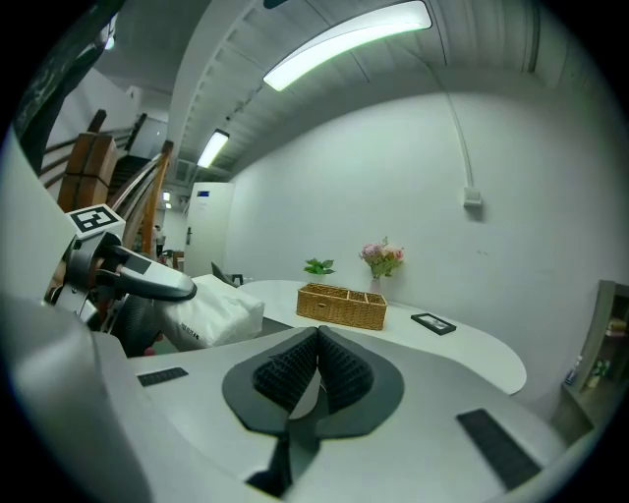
<question>Range to the tissue pack located at (218, 310)?</question>
<answer>12.7 centimeters.</answer>
<question>Estimate the distance from the camera to the spot at (339, 379).</question>
<answer>7.7 centimeters.</answer>
<question>The spot at (339, 379) from the tissue pack located at (218, 310), distance?</question>
<answer>12.5 centimeters.</answer>
